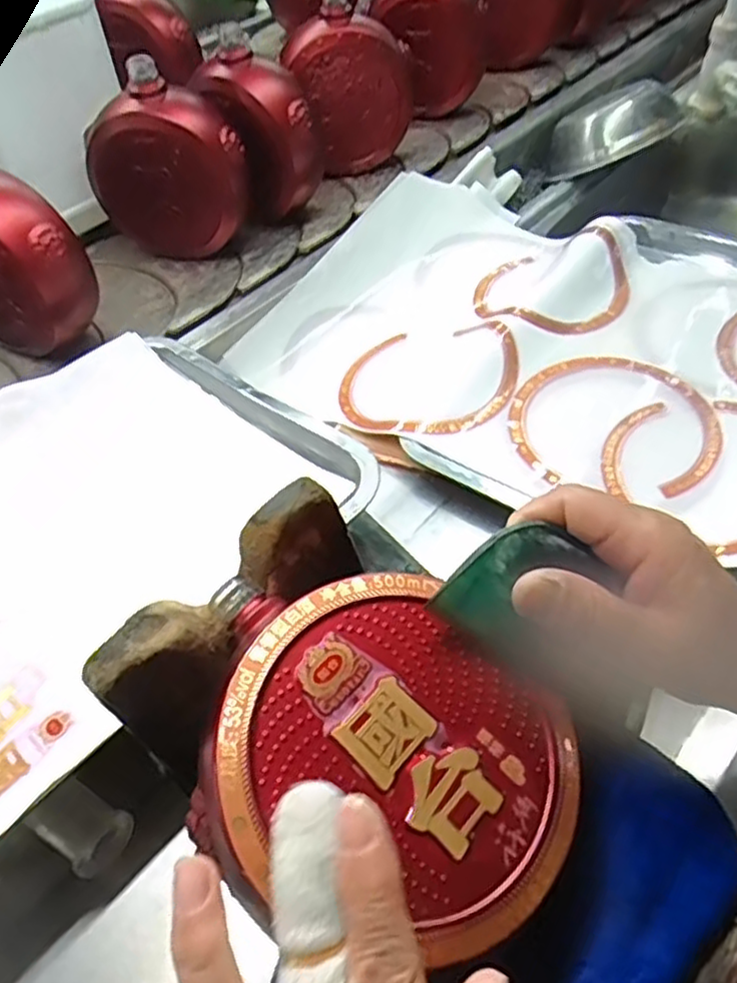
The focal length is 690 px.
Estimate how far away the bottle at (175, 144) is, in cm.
60.7
